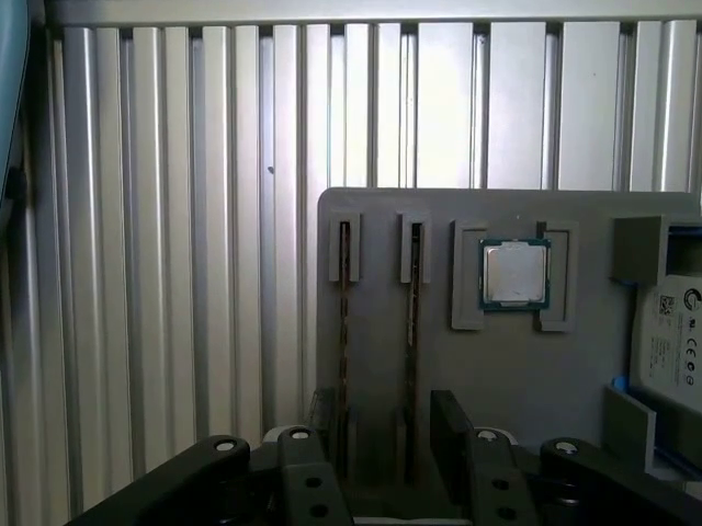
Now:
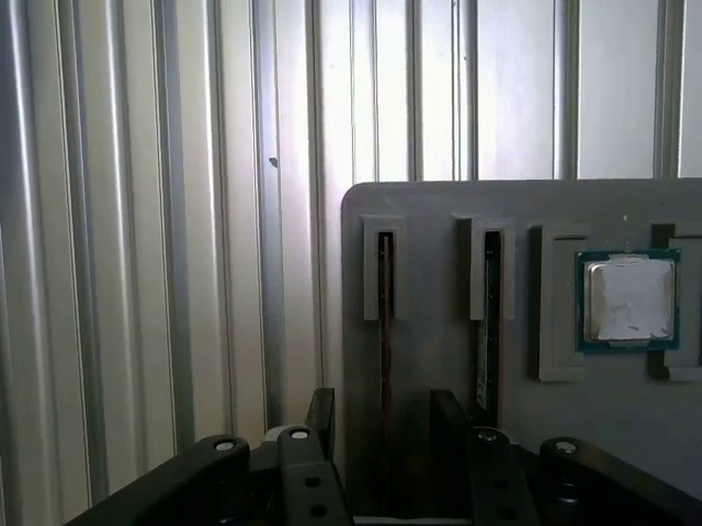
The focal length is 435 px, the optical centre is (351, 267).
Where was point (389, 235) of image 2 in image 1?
[347, 223]
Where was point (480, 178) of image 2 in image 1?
[417, 187]
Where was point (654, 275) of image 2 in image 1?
[532, 257]
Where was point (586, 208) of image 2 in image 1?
[490, 209]
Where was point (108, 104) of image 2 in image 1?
[151, 123]
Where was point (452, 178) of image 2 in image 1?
[397, 187]
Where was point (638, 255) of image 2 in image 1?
[521, 243]
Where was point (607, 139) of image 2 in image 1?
[508, 160]
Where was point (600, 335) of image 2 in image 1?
[494, 298]
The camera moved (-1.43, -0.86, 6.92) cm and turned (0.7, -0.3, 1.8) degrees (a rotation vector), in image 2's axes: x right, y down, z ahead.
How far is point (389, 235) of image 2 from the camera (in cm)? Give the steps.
Match in image 1: (347, 223)
Lens distortion: small
With the camera's turn undone = (347, 223) rotated by (-0.7, 0.3, -1.8) degrees = (348, 228)
Parallax in x = 348 − 389 = -41 px
Pixels from centre = 348 − 351 = -3 px
Depth = (focal length × move right − pixels from centre × move ahead) ÷ parallax = (435 × (-1.43) − (-3) × 6.92) ÷ (-41) = (-622.05 − (-20.76)) ÷ (-41) = -601.29 ÷ (-41) = 14.7 cm
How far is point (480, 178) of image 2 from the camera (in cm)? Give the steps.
Match in image 1: (417, 187)
Lens distortion: small
With the camera's turn undone = (417, 187) rotated by (-0.7, 0.3, -1.8) degrees = (417, 190)
Parallax in x = 417 − 480 = -63 px
Pixels from centre = 417 − 351 = 66 px
Depth = (focal length × move right − pixels from centre × move ahead) ÷ parallax = (435 × (-1.43) − 66 × 6.92) ÷ (-63) = (-622.05 − 456.72) ÷ (-63) = -1078.77 ÷ (-63) = 17.1 cm
